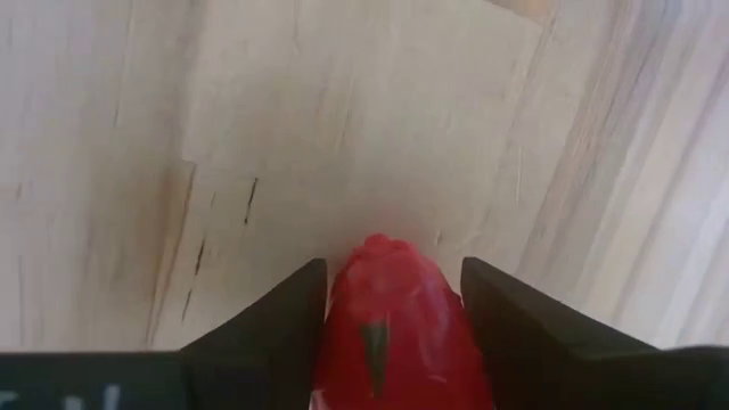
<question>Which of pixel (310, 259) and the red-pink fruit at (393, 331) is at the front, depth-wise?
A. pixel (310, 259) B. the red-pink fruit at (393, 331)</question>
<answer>B</answer>
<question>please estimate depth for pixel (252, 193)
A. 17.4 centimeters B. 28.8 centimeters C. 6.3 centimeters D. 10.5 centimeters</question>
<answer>D</answer>
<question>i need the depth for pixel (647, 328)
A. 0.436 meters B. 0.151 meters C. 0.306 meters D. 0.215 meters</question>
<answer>B</answer>
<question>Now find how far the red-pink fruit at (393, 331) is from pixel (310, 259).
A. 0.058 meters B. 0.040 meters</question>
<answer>B</answer>
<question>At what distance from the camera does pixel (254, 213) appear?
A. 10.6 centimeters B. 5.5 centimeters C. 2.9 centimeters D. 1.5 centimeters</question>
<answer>A</answer>
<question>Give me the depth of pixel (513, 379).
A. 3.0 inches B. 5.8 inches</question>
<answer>A</answer>
